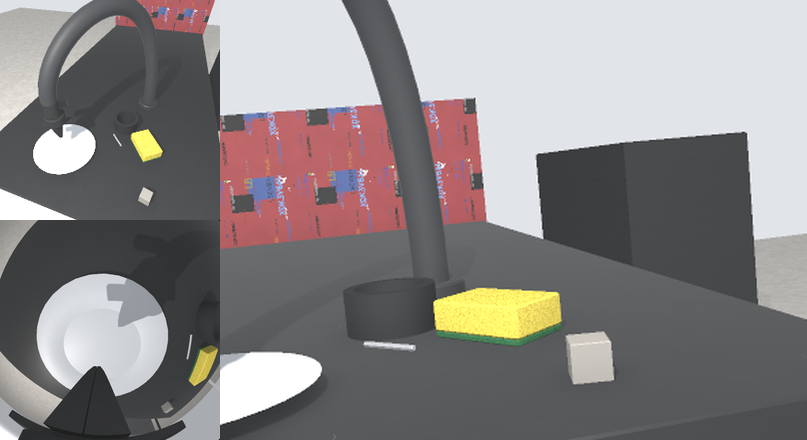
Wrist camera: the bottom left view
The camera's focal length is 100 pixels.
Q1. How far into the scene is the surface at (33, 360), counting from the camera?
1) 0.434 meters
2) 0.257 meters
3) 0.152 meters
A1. 3

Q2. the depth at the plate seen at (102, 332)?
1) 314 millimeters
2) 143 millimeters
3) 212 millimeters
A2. 2

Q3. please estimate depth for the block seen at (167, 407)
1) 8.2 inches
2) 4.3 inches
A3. 1

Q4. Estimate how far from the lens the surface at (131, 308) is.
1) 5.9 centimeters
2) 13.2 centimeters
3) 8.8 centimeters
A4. 2

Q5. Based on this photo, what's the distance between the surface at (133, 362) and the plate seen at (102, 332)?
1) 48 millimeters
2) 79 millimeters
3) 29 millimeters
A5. 2

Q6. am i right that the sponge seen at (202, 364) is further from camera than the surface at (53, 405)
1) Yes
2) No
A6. 2

